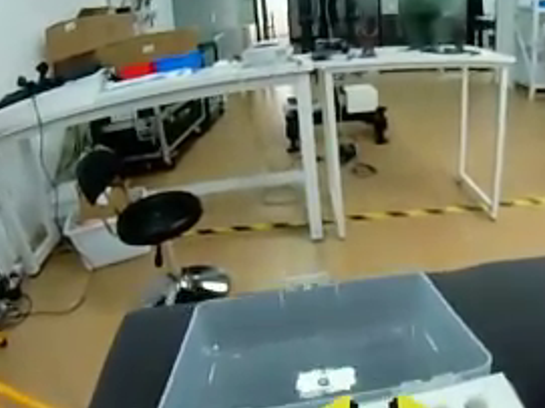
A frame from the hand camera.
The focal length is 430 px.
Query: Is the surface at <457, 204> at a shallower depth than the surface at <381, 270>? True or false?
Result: False
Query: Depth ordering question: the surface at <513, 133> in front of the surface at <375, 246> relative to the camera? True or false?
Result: False
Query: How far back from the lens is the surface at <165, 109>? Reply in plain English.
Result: That's 2.92m.
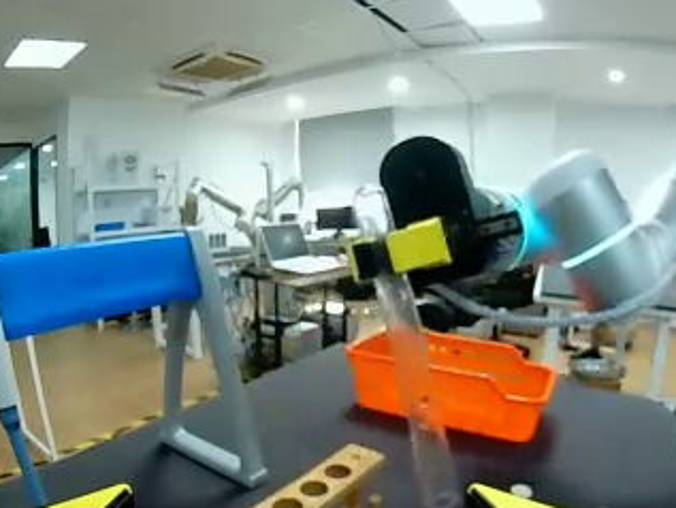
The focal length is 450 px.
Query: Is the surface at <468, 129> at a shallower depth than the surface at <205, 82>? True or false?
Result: False
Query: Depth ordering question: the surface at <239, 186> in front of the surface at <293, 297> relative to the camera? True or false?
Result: False
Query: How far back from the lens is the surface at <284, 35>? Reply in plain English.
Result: That's 3.54m.
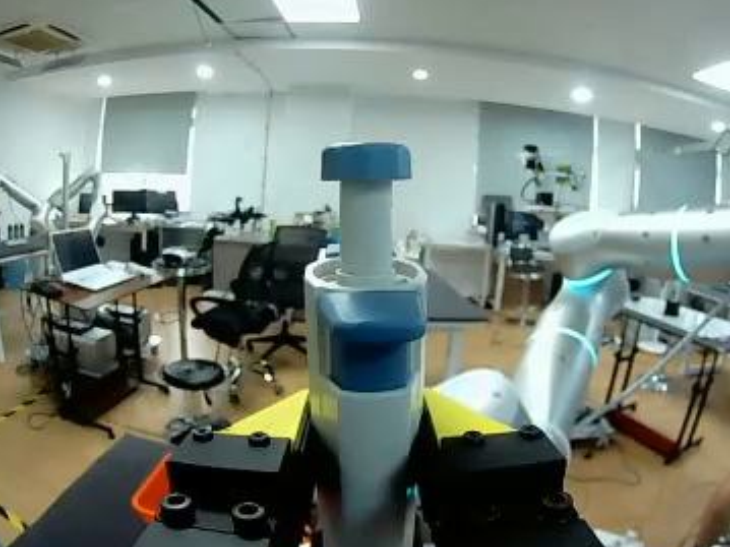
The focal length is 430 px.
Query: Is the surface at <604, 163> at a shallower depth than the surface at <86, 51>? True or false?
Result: False
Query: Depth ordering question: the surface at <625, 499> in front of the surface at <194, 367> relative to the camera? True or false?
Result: True
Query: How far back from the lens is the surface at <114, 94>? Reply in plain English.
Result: That's 4.98m.
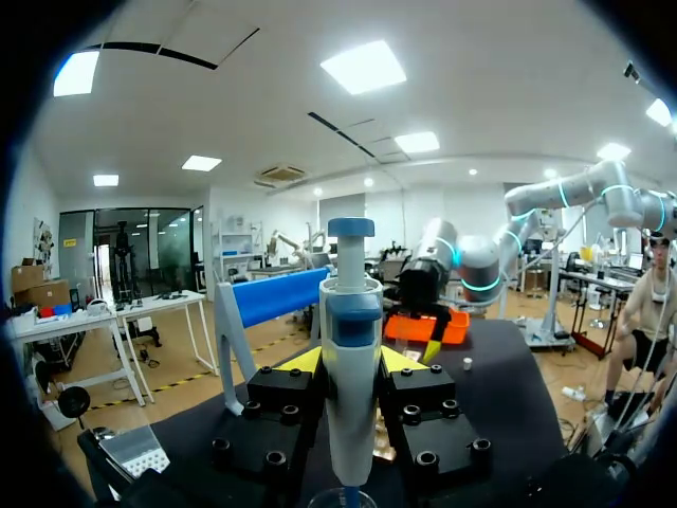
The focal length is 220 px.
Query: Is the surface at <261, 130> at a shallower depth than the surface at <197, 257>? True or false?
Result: True
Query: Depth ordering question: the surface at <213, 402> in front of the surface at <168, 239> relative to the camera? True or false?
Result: True
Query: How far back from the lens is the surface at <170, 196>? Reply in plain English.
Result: That's 4.18m.
